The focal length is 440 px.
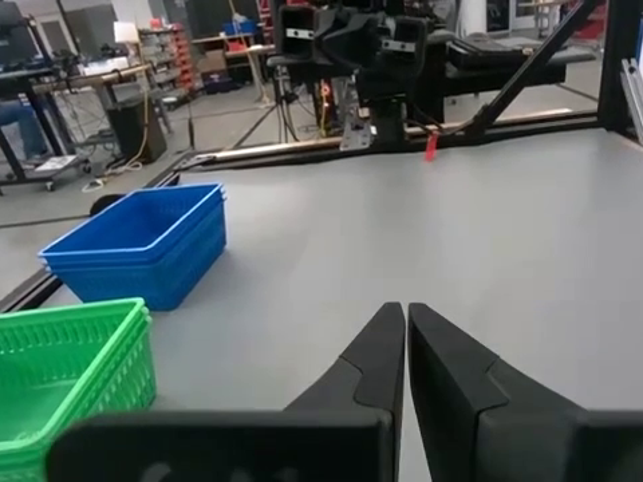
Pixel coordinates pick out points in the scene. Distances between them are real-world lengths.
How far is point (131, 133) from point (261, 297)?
358.5cm

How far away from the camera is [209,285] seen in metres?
0.475

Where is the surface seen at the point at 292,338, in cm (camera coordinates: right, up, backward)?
(-2.3, -8.1, -36.7)

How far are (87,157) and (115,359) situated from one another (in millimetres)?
3792

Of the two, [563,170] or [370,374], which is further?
[563,170]

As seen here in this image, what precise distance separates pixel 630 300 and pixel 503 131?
482mm

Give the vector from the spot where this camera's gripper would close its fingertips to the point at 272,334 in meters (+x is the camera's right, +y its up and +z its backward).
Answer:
(-0.062, -0.060, -0.271)

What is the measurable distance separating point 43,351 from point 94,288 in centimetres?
11.4

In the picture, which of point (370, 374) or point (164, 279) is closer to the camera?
point (370, 374)

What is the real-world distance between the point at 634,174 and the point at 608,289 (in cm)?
26.7

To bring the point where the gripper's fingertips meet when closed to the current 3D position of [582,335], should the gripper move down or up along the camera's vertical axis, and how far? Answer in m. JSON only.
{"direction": "down", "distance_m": 0.047}

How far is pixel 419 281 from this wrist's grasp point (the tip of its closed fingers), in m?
0.297

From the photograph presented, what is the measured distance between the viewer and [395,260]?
17.37 inches

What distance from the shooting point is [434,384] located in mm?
75

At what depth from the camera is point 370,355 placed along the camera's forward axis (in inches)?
2.90

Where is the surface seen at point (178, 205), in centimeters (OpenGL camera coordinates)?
(-17.5, 4.4, -55.8)

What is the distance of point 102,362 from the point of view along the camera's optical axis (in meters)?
0.264

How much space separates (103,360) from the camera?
0.265 metres

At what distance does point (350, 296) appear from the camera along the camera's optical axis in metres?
0.403

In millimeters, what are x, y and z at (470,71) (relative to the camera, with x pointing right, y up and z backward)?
(389, 441, -1094)

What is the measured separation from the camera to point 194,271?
478 mm

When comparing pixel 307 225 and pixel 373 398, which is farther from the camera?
pixel 307 225

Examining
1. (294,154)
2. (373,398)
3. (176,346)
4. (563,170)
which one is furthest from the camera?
(294,154)

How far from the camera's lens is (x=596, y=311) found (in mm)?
308

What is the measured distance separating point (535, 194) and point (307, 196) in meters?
0.311

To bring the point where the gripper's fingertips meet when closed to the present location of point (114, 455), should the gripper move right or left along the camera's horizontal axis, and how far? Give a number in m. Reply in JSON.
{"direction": "left", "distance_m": 0.038}

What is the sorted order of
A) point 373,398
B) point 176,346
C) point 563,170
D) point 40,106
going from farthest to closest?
1. point 40,106
2. point 563,170
3. point 176,346
4. point 373,398
